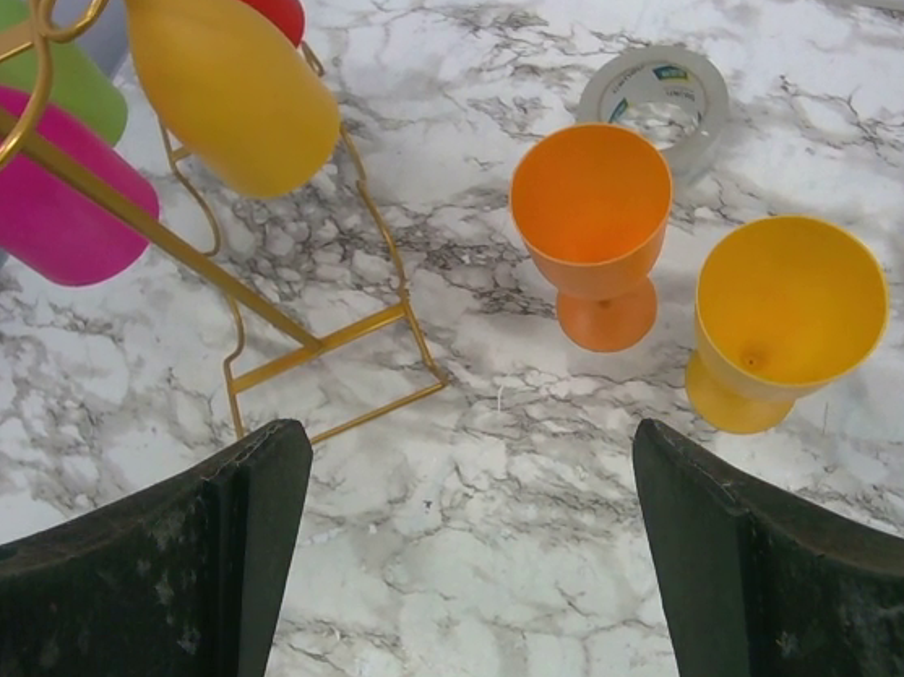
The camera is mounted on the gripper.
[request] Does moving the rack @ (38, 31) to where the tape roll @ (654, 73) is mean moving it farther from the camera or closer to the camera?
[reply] Farther.
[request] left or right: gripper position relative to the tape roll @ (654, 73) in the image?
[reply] Left.
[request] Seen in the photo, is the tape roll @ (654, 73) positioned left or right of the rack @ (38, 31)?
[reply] Right.
